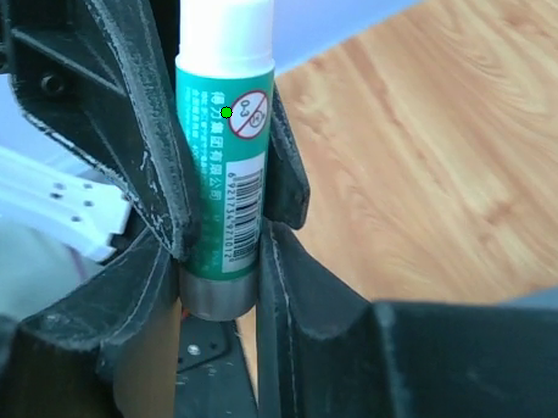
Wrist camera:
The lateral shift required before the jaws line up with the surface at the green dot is 8 mm right.
